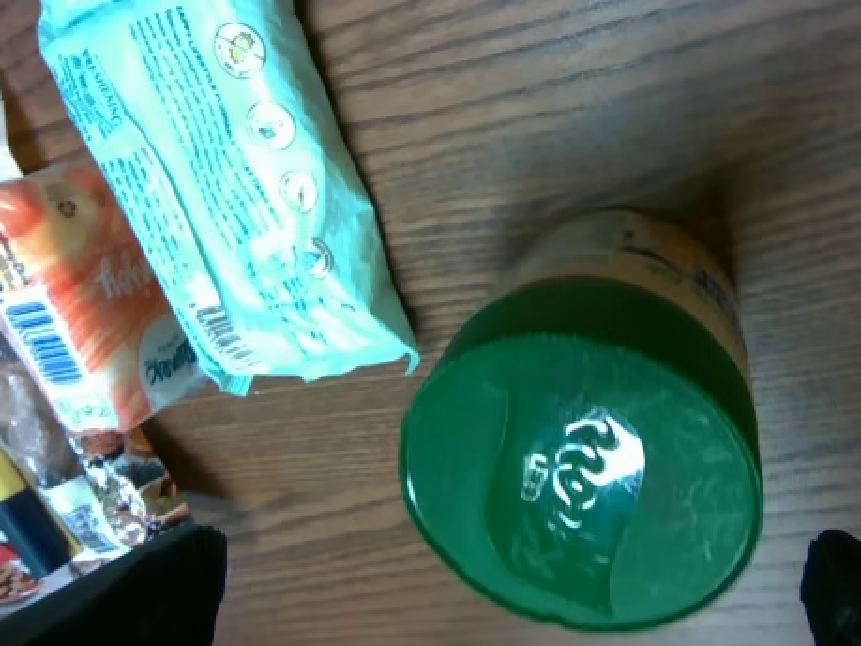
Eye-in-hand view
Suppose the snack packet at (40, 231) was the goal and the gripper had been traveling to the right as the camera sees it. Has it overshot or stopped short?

overshot

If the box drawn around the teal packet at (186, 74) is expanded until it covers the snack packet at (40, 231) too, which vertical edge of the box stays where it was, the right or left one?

right

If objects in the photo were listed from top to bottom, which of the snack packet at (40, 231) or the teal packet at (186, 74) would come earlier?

the teal packet

